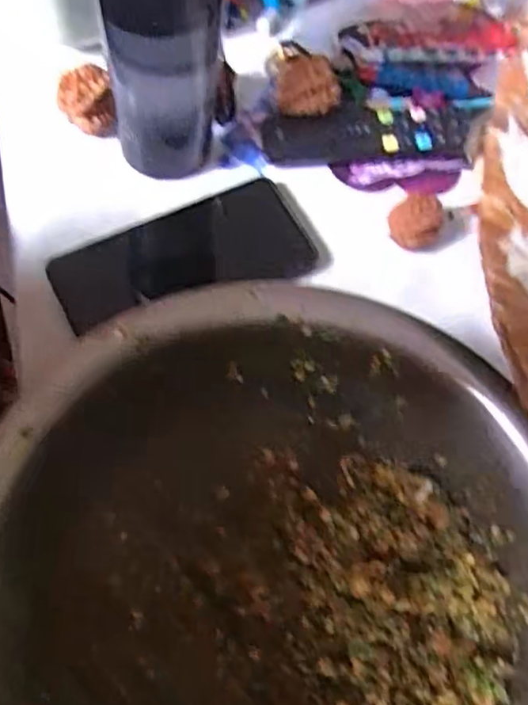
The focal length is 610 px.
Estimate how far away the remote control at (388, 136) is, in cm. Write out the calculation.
Edge pixels: (259, 137), (482, 123)
True size parallel to the image plane ≈ 15.3 cm
Apparent size = sqrt((482 - 259)^2 + (137 - 123)^2) = 223 px
Distance from the camera = focal length * true size / apparent size = 610 * 15.3 / 223 = 41.9 cm
